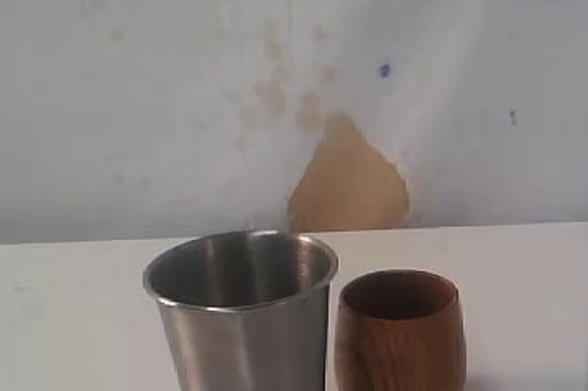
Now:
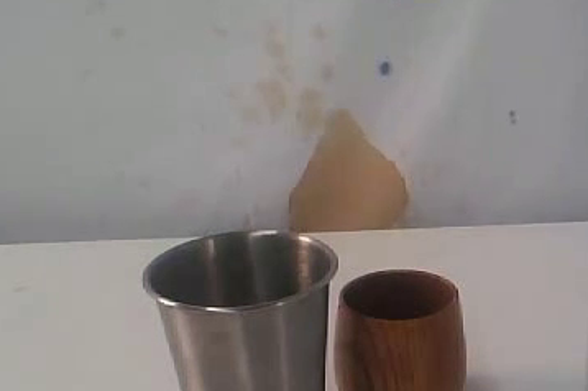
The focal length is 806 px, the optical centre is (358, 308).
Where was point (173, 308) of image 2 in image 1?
[173, 307]
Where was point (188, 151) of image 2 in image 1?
[188, 152]
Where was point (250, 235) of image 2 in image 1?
[250, 236]
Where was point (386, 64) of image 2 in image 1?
[386, 66]
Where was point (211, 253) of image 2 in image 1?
[210, 254]
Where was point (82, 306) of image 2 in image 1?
[82, 307]
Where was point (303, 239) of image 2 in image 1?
[303, 239]
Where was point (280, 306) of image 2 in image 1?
[280, 306]
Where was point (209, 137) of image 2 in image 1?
[209, 138]
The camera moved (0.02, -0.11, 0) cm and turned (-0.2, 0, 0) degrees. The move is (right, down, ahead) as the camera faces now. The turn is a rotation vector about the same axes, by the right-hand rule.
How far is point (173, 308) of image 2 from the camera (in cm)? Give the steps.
Same point in image 1: (173, 307)
Lens distortion: small
With the camera's turn undone = (173, 307) rotated by (0.2, 0, 0) degrees = (173, 304)
Disparity in y = 304 − 308 = -4 px, too small to triangulate
Depth by eye ≈ 33.4 cm
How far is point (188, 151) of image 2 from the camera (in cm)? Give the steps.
Same point in image 1: (188, 152)
Lens distortion: small
With the camera's turn undone = (188, 152) rotated by (0.2, 0, 0) degrees = (188, 149)
Disparity in y = 149 − 151 = -2 px, too small to triangulate
Depth by eye ≈ 71.9 cm
